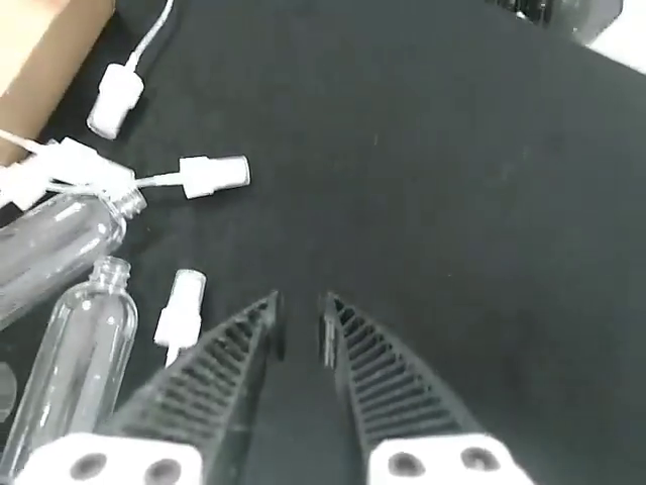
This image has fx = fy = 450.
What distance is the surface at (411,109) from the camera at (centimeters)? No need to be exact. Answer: I'd estimate 34 cm.
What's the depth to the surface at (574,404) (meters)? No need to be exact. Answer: That's 0.30 m.
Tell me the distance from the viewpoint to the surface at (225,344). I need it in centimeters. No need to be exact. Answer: About 11 cm from the camera.
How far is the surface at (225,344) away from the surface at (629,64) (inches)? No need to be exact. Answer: I'd say 17 in.
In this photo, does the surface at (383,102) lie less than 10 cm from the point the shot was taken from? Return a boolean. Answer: False
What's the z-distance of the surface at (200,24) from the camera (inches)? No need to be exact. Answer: Around 13 in.
